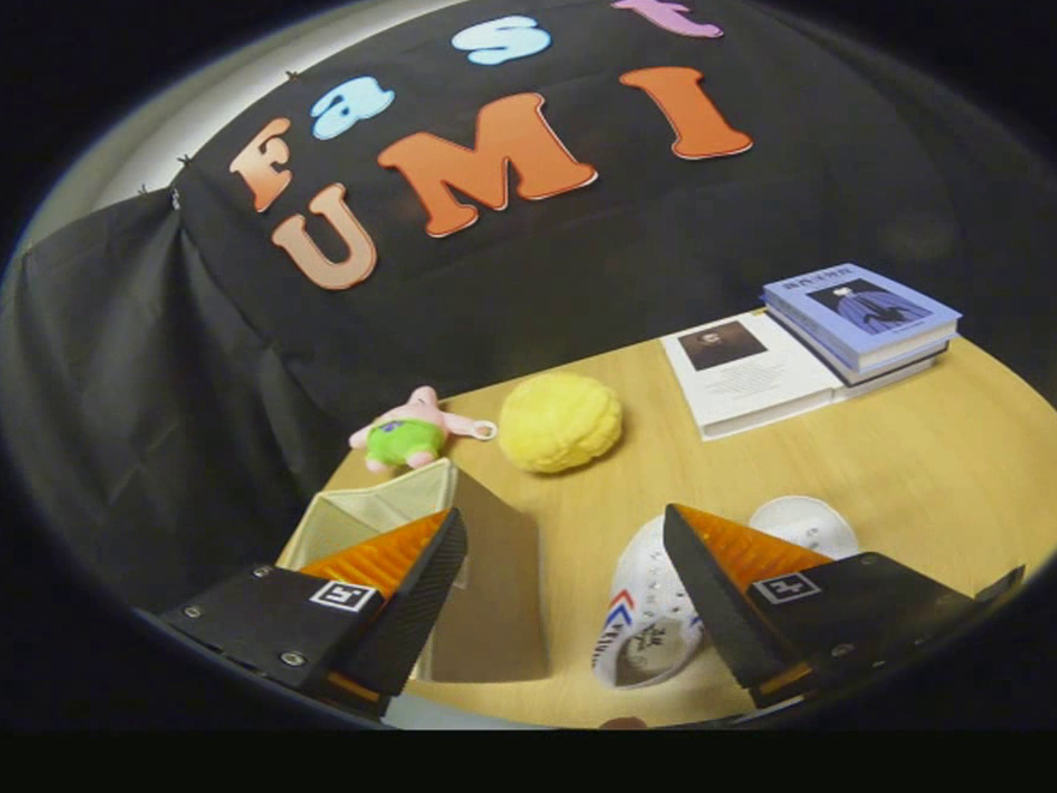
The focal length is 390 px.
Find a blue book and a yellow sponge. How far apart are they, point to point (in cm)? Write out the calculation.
Blue book: at (872, 323), depth ~ 33.5 cm
Yellow sponge: at (558, 421), depth ~ 42.3 cm
Offset in the image plane ~ 37.4 cm
Depth offset = 42.3 - 33.5 = 8.8 cm
Distance = sqrt(offset in the image plane**2 + depth offset**2) = sqrt(37.4**2 + 8.8**2) = 38.4 cm
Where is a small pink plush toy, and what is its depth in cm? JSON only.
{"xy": [403, 437], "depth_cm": 55.7}
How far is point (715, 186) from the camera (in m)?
0.582
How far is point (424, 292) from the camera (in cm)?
75.9
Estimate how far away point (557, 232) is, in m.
0.666
